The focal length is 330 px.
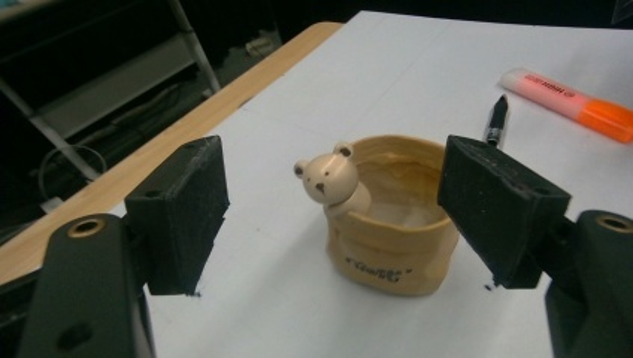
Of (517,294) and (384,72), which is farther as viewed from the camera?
(384,72)

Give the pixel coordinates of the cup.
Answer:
(391, 224)

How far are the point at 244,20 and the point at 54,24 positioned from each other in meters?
1.15

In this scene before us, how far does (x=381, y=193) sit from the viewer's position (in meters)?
0.21

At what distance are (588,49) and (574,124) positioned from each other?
0.13 metres

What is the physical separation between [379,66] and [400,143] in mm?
245

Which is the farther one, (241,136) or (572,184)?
(241,136)

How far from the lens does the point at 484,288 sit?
0.20m

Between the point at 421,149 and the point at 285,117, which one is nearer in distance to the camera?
the point at 421,149

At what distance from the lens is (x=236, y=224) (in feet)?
0.90

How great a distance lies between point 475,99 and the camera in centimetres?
32.4

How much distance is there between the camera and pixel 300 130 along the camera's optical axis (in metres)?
0.34

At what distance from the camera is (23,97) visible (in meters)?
1.21

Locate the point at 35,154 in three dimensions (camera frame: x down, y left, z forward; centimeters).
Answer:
(-10.2, 113.4, 129.3)

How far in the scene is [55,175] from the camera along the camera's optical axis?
1.40 metres

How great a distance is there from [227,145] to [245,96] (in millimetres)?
122

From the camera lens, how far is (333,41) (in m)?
0.48

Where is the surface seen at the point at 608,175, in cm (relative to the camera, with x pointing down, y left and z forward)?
(-0.3, -21.3, 23.5)
